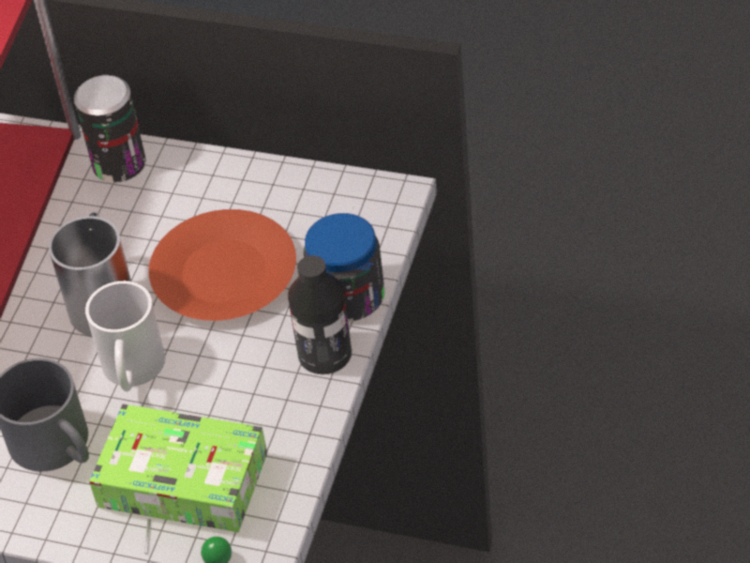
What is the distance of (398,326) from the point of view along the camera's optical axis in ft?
9.077

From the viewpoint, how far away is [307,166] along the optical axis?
2417mm

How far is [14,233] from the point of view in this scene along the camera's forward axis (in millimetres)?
2365

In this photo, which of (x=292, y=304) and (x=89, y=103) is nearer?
(x=292, y=304)

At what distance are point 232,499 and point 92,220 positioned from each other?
0.383 m

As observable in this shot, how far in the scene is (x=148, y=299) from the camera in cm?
217.0

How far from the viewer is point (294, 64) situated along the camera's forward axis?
2.436 meters

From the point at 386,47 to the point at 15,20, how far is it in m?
0.433

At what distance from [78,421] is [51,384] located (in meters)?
0.063

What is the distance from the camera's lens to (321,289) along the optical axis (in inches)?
83.49

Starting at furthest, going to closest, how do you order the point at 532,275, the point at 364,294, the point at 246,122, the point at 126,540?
the point at 532,275 > the point at 246,122 > the point at 364,294 > the point at 126,540

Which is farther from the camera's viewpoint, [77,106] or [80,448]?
[77,106]

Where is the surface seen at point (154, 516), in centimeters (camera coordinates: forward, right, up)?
(209.4, -23.0, -24.5)

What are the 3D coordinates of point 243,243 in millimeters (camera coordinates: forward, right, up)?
(2337, -153, 44)

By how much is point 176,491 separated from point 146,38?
2.184ft

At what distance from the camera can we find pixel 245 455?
81.94 inches

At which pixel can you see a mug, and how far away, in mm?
[126,333], 2148 mm

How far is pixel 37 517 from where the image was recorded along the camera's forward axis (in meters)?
2.109
